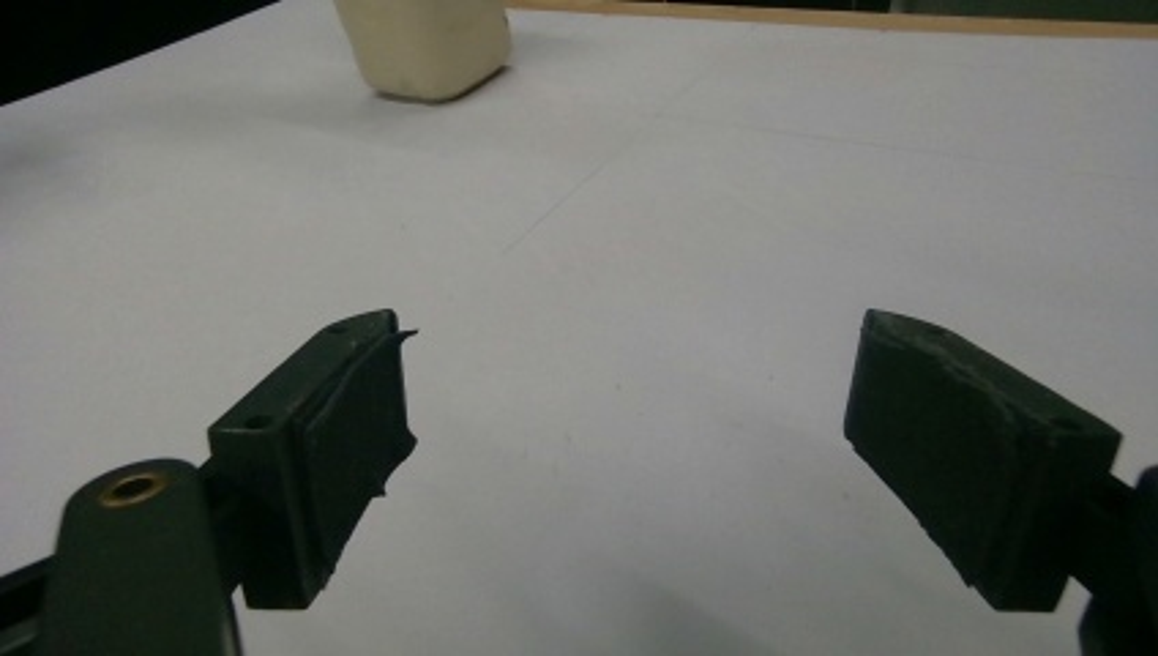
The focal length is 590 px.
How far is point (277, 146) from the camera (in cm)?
34.5
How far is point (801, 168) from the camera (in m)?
0.26
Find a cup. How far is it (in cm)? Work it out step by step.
Pixel: (421, 47)
Edge pixels: (353, 51), (509, 51)
Size in pixels = 509 - 353 = 156 px
Actual size ≈ 9.4 cm
Distance = focal length · actual size / size in pixels = 590 · 9.4 / 156 = 35.6 cm
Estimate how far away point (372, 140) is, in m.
0.33
